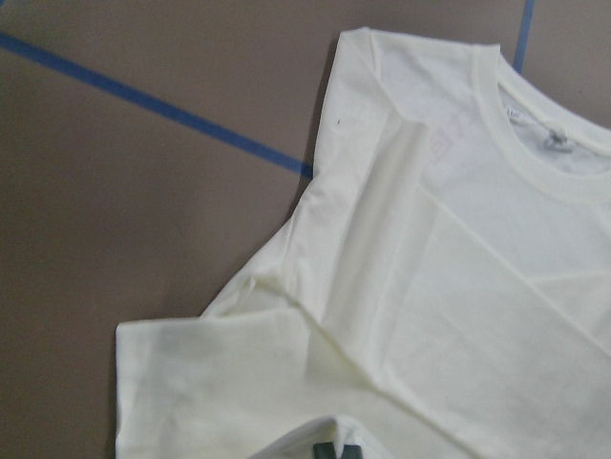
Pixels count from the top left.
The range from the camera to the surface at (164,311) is 29 centimetres.
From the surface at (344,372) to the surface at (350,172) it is 15 centimetres.
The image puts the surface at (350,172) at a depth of 34 centimetres.
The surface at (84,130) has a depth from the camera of 30 centimetres.
